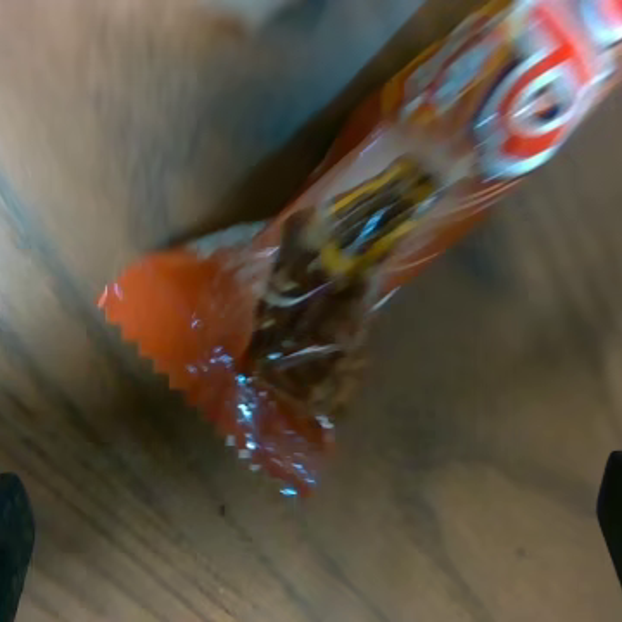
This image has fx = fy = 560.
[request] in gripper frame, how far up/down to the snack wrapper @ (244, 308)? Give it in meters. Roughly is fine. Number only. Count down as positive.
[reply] -0.03
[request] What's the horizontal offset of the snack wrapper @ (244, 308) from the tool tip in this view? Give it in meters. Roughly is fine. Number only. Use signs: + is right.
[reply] -0.01
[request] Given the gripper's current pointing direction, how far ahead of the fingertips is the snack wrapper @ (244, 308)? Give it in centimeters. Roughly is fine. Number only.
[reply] 2
